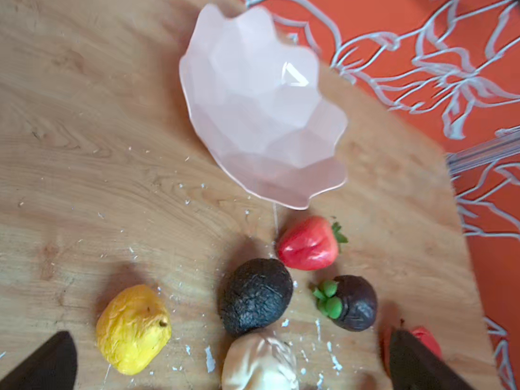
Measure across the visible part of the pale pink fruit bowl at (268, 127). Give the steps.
Real size ≈ 25.3 cm
Opposite edges: (201, 11), (321, 192)
Size in the image = √((321 − 201)² + (192 − 11)²) = 217 px
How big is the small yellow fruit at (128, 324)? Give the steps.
Real size ≈ 5.0 cm
Opposite edges: (108, 305), (159, 352)
Size in the image = √((159 − 108)² + (352 − 305)²) = 69 px
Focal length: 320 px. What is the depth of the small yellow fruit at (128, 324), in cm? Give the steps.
Depth = focal length × real size ÷ size in the image = 320 × 5.0 ÷ 69 = 23.2 cm
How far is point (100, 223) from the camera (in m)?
0.283
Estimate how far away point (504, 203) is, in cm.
72.6
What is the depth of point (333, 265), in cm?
43.4
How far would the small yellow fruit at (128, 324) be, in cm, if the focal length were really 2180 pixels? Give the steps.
Depth = focal length × real size ÷ size in the image = 2180 × 5.0 ÷ 69 = 158.0 cm
